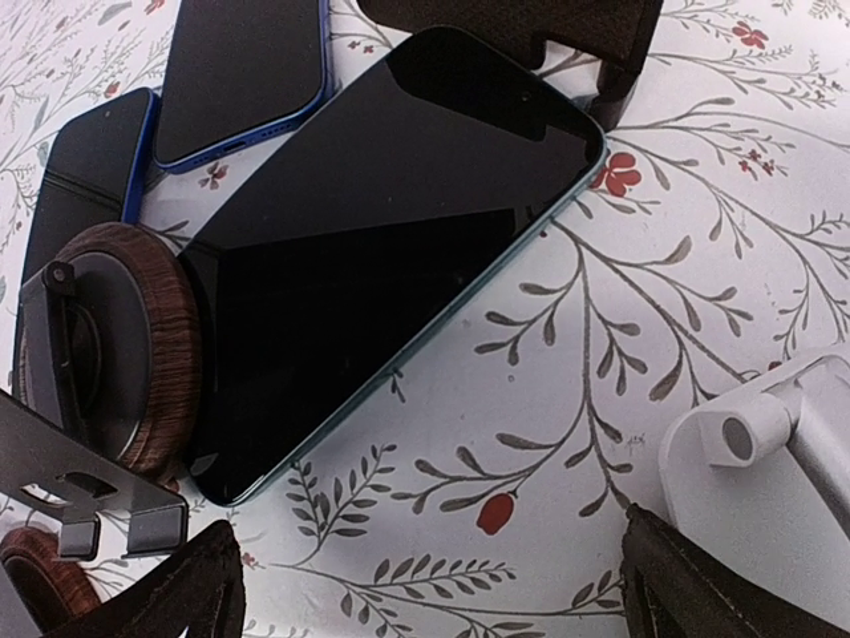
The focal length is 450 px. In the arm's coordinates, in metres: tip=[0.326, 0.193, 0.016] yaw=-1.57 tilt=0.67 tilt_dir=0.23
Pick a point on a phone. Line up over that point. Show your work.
Phone: at (403, 196)
Going straight down, the gripper lands at: (440, 536)
Gap right in the image: about -0.007 m
Gap up in the image: about 0.085 m
Image right, in the arm's axes = (cos(yaw), sin(yaw)) = (cos(-1.57), sin(-1.57)) = (0.001, -1.000)
Image up, in the arm's axes = (-sin(yaw), cos(yaw)) = (1.000, 0.001)
Move = gap right * image right + gap up * image up = -0.007 * (0.001, -1.000) + 0.085 * (1.000, 0.001) = (0.085, 0.007) m
New position = tip + move = (0.326, 0.193) + (0.085, 0.007) = (0.411, 0.200) m
Length of the move = sqrt(0.085^2 + 0.007^2) = 0.085 m
Already lined up (within 0.02 m)? 0.085 >= 0.02, so no
